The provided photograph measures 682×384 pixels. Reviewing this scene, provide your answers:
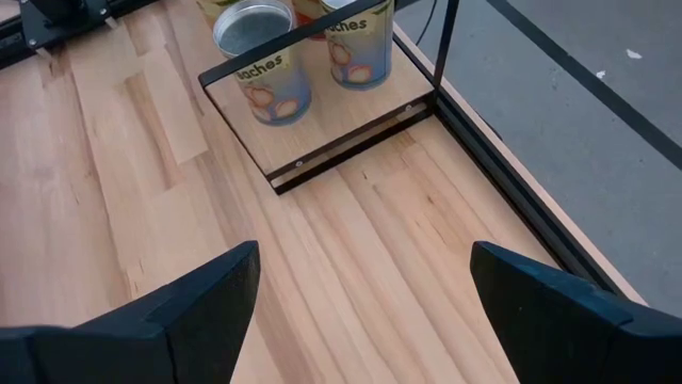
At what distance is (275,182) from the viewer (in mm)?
364

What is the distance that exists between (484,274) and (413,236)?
0.253 meters

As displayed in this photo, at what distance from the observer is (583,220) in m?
1.164

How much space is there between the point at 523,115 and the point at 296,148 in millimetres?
1279

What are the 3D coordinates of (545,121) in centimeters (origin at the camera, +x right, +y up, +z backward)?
(79.8, 28.2, -132.2)

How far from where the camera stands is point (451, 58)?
4.884 feet

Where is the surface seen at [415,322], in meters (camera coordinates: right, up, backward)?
(0.072, -0.118, -0.319)

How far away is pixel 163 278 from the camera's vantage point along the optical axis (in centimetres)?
36.0

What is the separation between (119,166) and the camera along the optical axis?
1.388 feet

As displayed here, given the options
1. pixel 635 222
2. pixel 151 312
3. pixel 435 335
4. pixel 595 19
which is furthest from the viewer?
pixel 595 19

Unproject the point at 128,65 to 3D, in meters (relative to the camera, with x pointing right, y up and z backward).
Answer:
(-0.299, 0.185, -0.493)

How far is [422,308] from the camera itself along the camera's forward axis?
32.3 cm

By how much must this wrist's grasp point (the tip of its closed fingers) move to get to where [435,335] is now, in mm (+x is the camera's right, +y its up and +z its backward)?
(78, -109, -204)

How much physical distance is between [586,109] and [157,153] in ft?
4.951

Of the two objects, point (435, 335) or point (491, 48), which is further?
point (491, 48)

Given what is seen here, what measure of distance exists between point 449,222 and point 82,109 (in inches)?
19.52

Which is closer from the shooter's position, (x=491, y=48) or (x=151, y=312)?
(x=151, y=312)

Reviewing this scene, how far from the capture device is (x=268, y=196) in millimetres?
385

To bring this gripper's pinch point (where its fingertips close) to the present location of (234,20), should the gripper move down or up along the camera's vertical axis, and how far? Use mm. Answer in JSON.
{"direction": "up", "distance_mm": 169}

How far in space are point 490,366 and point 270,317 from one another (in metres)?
0.203

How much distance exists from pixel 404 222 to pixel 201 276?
11.66 inches

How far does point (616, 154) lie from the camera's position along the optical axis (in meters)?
1.241

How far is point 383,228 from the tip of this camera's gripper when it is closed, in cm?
25.1

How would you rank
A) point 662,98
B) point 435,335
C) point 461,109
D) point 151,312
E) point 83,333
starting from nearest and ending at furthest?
1. point 83,333
2. point 151,312
3. point 435,335
4. point 461,109
5. point 662,98

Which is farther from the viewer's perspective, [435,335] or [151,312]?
[435,335]

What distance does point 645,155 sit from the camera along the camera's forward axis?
1227 millimetres

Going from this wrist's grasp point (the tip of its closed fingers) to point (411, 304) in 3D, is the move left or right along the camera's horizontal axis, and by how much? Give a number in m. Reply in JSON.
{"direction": "right", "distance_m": 0.060}
